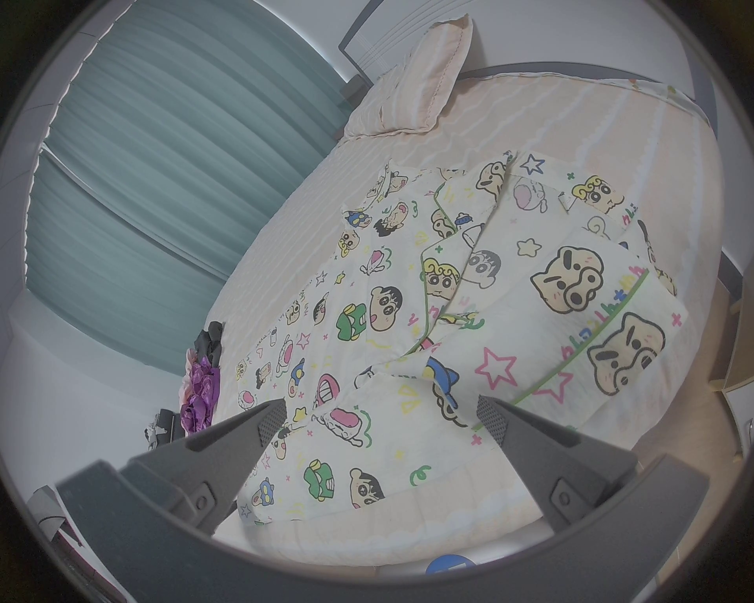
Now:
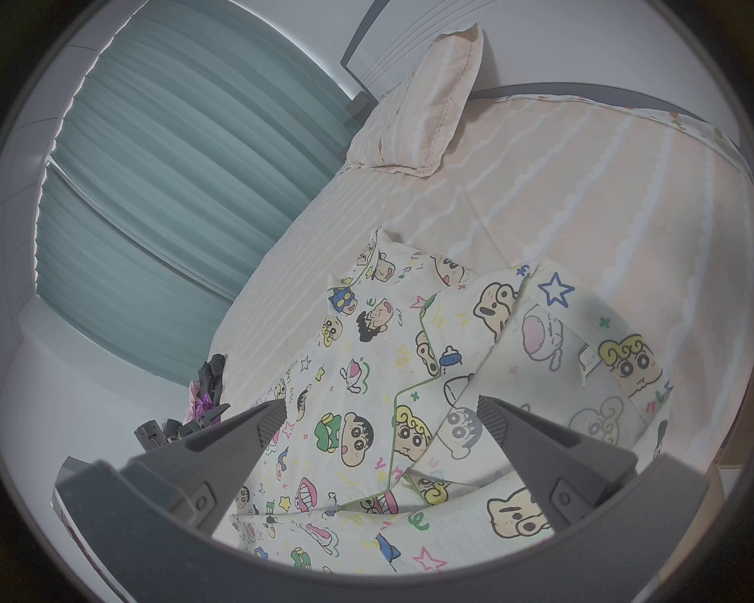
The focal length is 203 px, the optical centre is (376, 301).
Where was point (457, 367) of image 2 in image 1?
[470, 223]
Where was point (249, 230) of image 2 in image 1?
[244, 208]
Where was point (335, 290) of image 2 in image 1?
[350, 212]
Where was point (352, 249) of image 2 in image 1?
[359, 191]
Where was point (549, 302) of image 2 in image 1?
[529, 172]
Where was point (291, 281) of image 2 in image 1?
[296, 234]
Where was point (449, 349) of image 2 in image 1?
[461, 214]
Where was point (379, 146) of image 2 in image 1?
[379, 114]
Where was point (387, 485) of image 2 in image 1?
[425, 331]
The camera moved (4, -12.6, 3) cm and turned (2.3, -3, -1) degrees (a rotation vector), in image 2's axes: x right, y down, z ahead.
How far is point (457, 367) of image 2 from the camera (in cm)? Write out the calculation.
Same point in image 1: (470, 223)
Lens distortion: too large to triangulate
Depth by eye: about 15.8 cm
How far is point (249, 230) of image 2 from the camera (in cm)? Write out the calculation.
Same point in image 1: (244, 208)
Lens distortion: too large to triangulate
Depth by eye: about 128.4 cm
